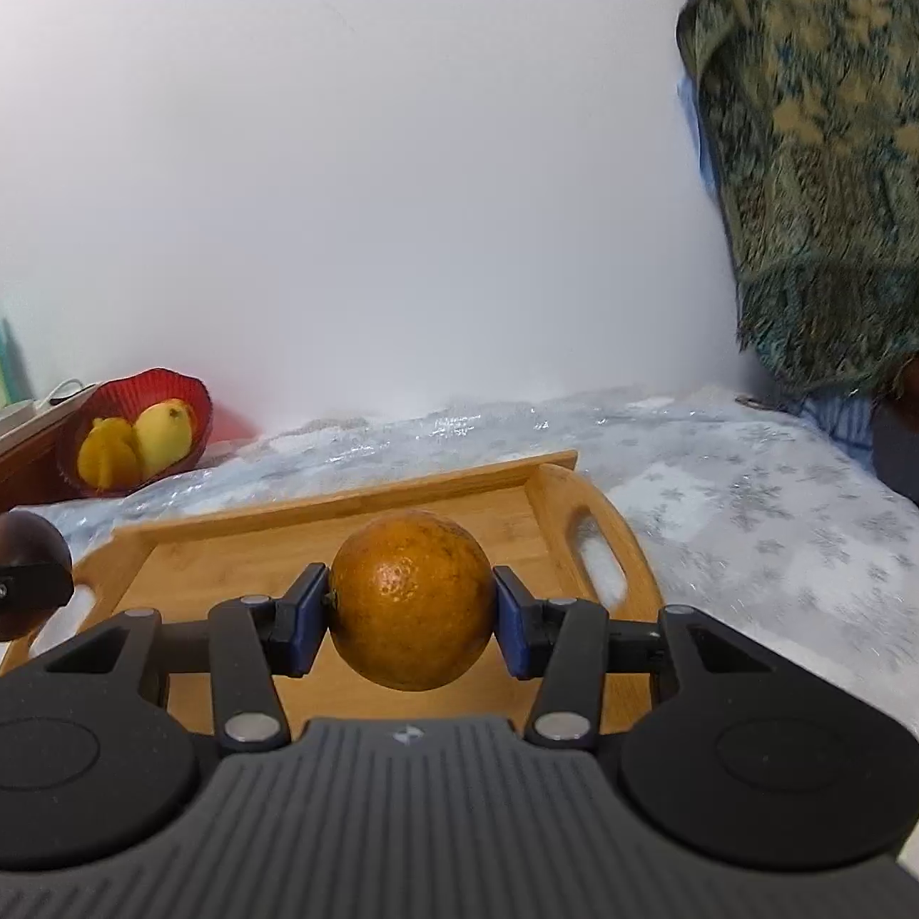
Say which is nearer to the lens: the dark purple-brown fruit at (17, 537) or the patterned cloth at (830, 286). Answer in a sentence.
For the dark purple-brown fruit at (17, 537) versus the patterned cloth at (830, 286), closer to the camera is the dark purple-brown fruit.

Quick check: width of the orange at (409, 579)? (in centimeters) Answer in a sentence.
Measured across, the orange at (409, 579) comes to 3.8 cm.

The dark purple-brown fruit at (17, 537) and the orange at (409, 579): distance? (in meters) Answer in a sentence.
The distance from the dark purple-brown fruit at (17, 537) to the orange at (409, 579) is 0.182 m.

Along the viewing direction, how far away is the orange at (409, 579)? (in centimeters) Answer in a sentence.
From the viewpoint of this photo, the orange at (409, 579) is 11.5 cm away.

